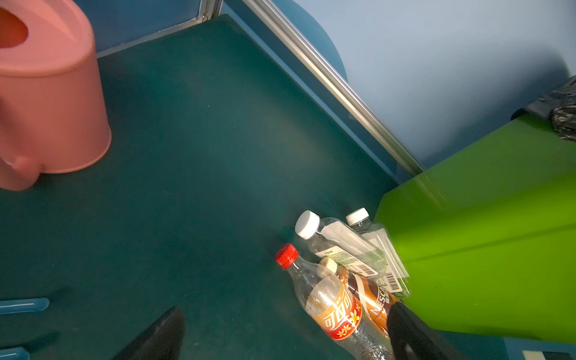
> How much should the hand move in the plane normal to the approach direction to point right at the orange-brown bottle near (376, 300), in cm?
right: 13.8cm and down: 17.1cm
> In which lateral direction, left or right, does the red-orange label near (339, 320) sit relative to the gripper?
right
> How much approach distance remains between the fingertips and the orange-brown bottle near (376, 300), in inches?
about 5.2in
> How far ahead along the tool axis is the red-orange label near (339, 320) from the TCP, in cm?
about 9.1cm
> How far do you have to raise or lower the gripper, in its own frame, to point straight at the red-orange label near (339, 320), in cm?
down: 14.7cm
